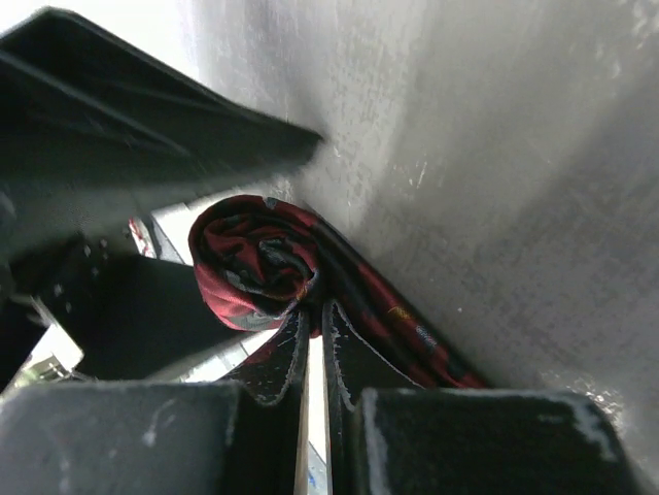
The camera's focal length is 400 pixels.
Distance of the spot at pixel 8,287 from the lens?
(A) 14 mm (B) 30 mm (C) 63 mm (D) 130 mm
D
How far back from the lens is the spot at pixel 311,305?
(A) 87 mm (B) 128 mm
B
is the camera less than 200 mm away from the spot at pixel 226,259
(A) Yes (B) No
A
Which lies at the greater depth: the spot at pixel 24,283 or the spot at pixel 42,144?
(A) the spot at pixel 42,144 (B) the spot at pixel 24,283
B
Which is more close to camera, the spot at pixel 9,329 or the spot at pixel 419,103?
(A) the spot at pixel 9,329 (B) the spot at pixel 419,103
B
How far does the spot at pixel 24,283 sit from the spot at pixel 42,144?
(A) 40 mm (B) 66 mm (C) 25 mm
B
